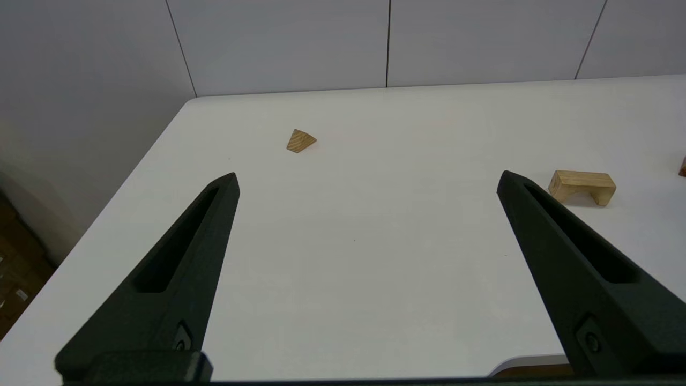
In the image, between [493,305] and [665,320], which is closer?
[665,320]

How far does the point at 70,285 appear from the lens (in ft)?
1.15

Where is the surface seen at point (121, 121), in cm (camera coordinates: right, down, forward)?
(-49.8, -16.7, 75.4)

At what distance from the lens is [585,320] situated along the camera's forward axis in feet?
0.26

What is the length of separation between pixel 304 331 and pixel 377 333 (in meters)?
0.06

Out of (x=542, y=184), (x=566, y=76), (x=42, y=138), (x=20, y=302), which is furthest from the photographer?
(x=20, y=302)

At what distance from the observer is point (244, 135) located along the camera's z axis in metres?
0.58

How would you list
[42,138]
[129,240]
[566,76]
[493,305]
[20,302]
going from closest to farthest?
[493,305]
[129,240]
[566,76]
[42,138]
[20,302]

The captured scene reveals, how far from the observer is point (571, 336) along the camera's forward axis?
84 mm

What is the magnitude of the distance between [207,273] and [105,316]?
0.02m

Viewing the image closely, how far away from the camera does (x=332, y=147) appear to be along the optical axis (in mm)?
540

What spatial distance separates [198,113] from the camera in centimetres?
65.0

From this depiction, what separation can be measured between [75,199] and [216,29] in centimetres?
63.0

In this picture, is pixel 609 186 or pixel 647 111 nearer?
pixel 609 186

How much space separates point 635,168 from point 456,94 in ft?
1.04

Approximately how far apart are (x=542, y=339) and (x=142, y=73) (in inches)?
31.18

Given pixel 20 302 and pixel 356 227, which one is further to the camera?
pixel 20 302

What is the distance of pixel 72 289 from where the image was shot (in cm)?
34.5

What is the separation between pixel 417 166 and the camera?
492 millimetres

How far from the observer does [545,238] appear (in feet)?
0.31

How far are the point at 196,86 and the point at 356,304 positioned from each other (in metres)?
0.59

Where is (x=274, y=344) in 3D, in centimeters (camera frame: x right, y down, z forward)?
(-6.3, 12.6, 29.6)

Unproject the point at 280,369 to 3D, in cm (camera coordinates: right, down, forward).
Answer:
(-5.5, 13.9, 27.9)
